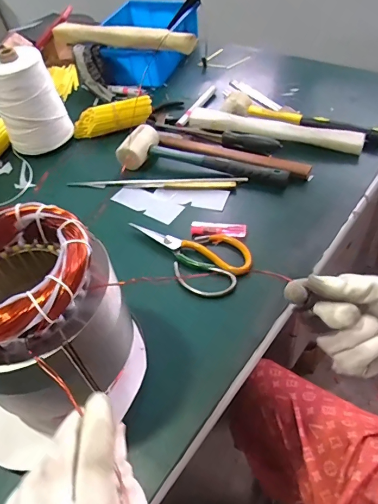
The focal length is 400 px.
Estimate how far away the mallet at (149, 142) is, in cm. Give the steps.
Opposite edges: (115, 152), (289, 173)
True size ≈ 28.7 cm
Size in the image = sqrt((289 - 115)^2 + (173 - 152)^2) = 175 px
Distance from the camera = focal length * true size / size in the image = 400 * 28.7 / 175 = 65.6 cm
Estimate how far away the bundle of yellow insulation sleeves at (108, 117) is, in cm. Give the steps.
Opposite edges: (74, 126), (152, 109)
True size ≈ 15.3 cm
Size in the image = sqrt((152 - 74)^2 + (126 - 109)^2) = 80 px
Distance from the camera = focal length * true size / size in the image = 400 * 15.3 / 80 = 76.5 cm
